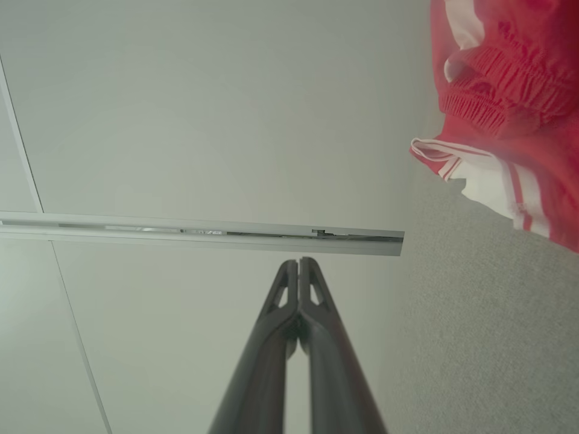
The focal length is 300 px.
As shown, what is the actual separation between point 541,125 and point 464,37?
0.106m

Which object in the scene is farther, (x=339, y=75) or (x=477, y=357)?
(x=339, y=75)

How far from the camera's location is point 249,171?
2.512 ft

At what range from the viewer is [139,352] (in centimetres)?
93.5

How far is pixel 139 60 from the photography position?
2.298ft

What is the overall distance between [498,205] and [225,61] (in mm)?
667

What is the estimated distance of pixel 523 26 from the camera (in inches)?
6.45

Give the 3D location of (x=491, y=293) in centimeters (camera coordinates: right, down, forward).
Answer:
(14.5, 5.5, 20.4)

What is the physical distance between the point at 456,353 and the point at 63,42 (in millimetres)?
937

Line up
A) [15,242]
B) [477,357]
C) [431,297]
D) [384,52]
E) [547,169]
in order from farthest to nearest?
1. [15,242]
2. [384,52]
3. [431,297]
4. [477,357]
5. [547,169]

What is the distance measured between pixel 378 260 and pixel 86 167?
0.809m

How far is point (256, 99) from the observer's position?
714 millimetres

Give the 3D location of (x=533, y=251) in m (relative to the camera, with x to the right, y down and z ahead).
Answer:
(0.149, 0.021, 0.173)

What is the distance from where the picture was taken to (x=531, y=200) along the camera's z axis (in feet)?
0.533

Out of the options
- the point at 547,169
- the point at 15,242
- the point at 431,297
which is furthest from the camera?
the point at 15,242

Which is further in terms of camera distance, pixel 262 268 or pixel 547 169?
pixel 262 268

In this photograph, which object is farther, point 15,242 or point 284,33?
point 15,242

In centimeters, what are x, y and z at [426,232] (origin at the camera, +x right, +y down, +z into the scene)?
(15.4, 1.7, 33.0)

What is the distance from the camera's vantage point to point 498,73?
0.595ft

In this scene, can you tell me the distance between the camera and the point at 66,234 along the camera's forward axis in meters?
0.826

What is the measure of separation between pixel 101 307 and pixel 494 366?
3.326ft

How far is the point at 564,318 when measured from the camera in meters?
0.150

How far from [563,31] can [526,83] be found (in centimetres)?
2.8
